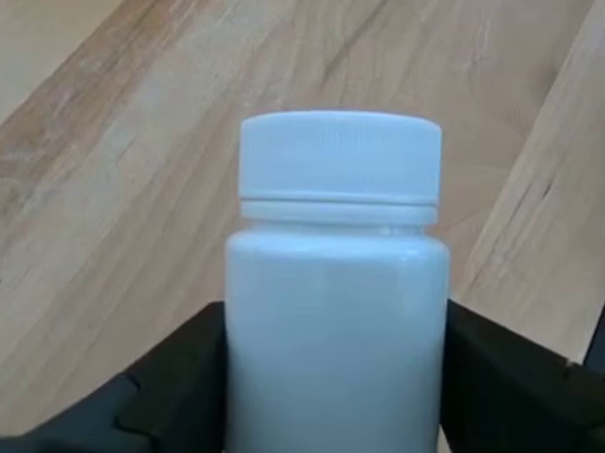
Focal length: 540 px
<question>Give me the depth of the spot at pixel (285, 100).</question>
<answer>~17.6 centimeters</answer>
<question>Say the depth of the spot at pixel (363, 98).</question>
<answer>~18.2 centimeters</answer>
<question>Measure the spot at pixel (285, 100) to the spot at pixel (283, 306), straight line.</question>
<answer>~10.9 centimeters</answer>
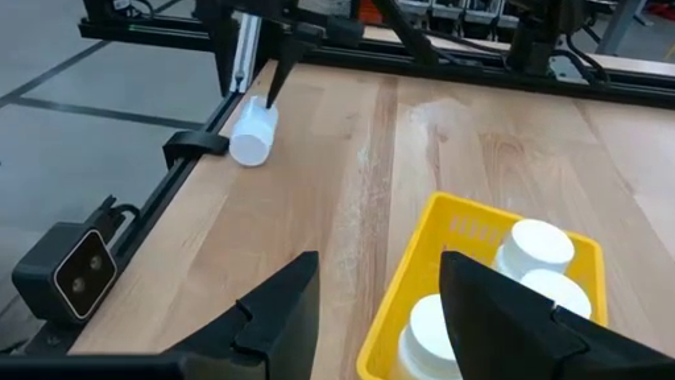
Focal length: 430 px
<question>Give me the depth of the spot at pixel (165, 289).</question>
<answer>~29.3 centimeters</answer>
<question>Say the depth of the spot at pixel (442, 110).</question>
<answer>~52.1 centimeters</answer>
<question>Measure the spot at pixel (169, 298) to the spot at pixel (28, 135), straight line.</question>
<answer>~205.4 centimeters</answer>
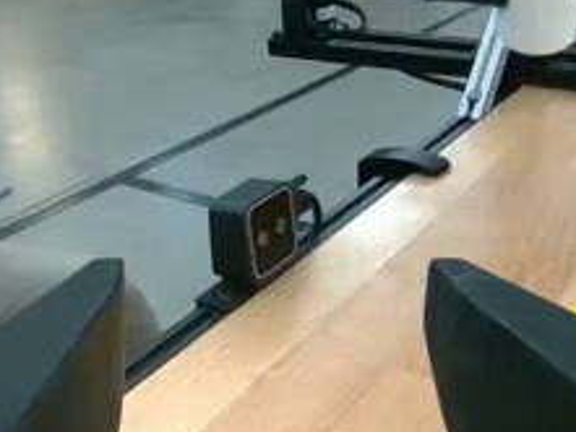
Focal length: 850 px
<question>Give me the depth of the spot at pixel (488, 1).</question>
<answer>~43.4 centimeters</answer>
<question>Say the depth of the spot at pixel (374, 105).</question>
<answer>~337.3 centimeters</answer>
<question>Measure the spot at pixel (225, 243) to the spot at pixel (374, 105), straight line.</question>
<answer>~297.3 centimeters</answer>
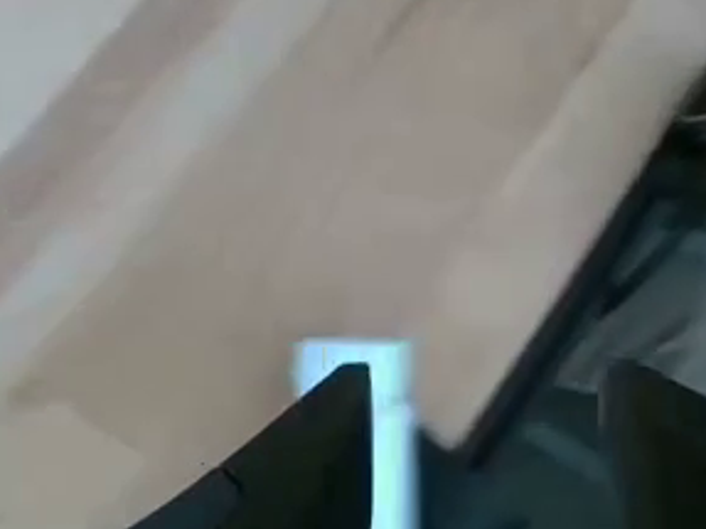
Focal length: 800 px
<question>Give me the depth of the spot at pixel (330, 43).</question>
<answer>~28.4 centimeters</answer>
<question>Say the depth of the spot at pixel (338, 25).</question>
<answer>~28.4 centimeters</answer>
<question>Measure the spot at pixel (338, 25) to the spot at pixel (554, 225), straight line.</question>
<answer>~11.2 centimeters</answer>
